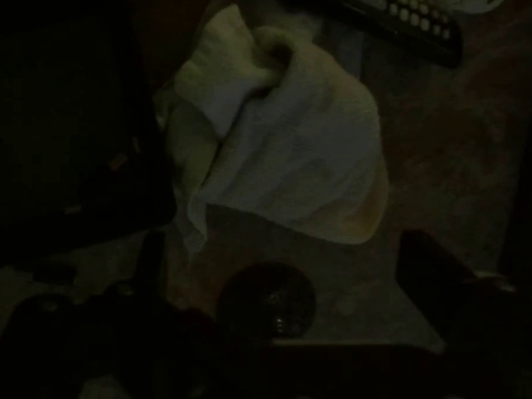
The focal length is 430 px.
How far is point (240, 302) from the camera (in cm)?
38.5
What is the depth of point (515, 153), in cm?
38.8
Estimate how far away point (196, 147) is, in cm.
30.2
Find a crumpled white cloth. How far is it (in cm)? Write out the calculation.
Position in the image: (289, 140)
Edge pixels: (166, 142), (378, 112)
Size in pixels = sqrt((378 - 166)**2 + (142 - 112)**2) = 214 px
Real size ~ 15.0 cm
Depth = focal length * real size / size in pixels = 430 * 15.0 / 214 = 30.1 cm
